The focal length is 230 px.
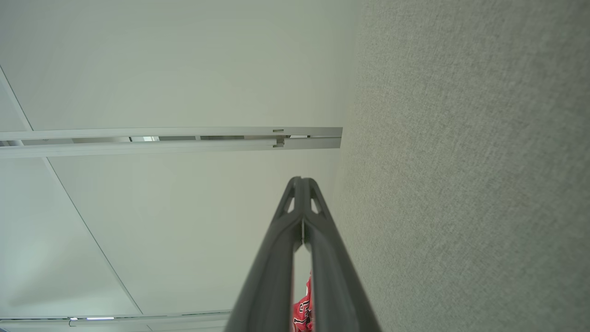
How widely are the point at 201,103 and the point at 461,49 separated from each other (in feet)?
2.217

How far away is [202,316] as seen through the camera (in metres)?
1.142

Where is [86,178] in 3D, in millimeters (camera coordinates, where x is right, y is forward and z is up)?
(-679, 718, -44)

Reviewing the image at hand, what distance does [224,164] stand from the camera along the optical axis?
77.0 cm

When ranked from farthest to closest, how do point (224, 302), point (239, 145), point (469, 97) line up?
point (224, 302) > point (239, 145) > point (469, 97)

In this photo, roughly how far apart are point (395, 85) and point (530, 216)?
16.1 centimetres

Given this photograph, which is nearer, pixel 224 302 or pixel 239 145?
pixel 239 145

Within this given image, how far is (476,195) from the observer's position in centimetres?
14.1

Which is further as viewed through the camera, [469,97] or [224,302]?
[224,302]

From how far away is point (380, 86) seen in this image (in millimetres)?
263

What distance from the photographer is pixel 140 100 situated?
0.665 metres

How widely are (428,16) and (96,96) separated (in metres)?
0.848

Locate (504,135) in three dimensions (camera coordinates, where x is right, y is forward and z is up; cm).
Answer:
(11.6, 12.2, 1.6)

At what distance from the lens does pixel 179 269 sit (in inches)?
37.91

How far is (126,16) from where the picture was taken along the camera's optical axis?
562 mm

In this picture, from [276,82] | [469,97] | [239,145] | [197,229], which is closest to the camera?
[469,97]

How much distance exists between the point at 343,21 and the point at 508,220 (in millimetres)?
638

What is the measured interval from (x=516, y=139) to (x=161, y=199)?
35.63 inches

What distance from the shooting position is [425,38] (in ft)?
0.607

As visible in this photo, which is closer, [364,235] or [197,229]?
[364,235]

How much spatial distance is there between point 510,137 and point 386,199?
138 mm

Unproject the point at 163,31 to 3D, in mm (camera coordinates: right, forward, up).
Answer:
(-346, 587, 355)

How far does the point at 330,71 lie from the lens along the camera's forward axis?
2.190ft
